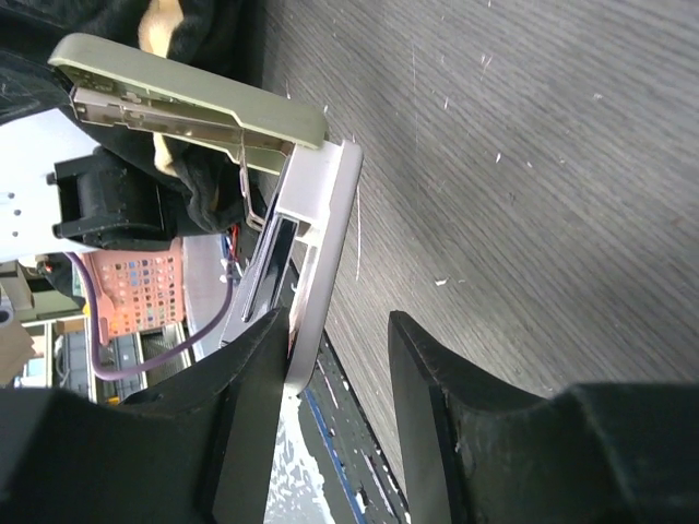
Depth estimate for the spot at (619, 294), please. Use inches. 4.6 in
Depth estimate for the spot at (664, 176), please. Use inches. 4.1 in
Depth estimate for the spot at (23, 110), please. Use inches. 6.3 in
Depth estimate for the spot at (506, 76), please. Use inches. 5.5 in
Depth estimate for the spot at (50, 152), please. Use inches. 14.0 in
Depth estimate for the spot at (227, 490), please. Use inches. 2.9 in
